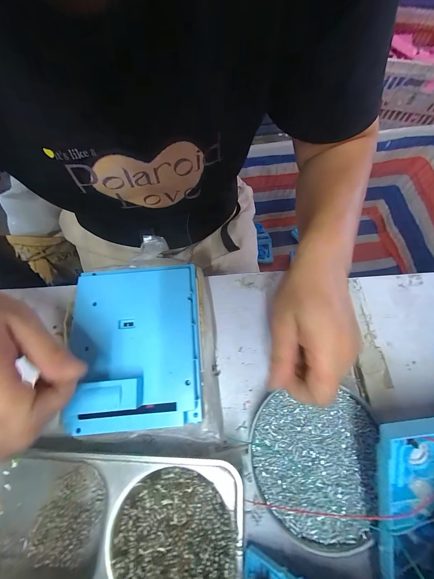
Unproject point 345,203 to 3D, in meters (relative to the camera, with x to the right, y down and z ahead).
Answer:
(0.142, -0.095, 0.237)

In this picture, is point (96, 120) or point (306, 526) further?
point (306, 526)

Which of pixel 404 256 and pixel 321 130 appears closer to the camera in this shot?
pixel 321 130

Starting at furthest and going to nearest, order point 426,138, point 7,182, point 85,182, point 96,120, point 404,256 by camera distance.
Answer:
point 404,256
point 426,138
point 7,182
point 85,182
point 96,120

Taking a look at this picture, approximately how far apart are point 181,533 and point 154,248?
0.912 feet

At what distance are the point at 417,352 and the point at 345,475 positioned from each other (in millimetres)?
162

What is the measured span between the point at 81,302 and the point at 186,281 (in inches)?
4.39

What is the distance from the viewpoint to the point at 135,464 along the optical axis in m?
0.194

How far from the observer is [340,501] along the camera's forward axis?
0.201 metres

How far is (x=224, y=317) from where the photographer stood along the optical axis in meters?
0.279

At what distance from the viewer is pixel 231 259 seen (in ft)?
1.216

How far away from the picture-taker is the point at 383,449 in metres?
0.164

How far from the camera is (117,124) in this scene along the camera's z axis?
0.536 ft

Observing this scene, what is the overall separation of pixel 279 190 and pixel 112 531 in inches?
40.93

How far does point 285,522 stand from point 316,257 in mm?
237

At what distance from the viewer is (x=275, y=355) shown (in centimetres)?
18.4

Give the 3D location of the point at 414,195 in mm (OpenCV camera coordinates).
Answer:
(816, -387, 889)

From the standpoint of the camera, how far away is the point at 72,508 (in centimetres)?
20.4

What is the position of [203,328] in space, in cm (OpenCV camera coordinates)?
(-1.5, 4.3, 23.7)

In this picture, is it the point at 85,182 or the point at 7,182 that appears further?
the point at 7,182

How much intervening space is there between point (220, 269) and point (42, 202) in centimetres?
53.2

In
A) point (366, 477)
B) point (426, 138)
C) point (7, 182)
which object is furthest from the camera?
point (426, 138)

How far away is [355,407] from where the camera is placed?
22.5cm
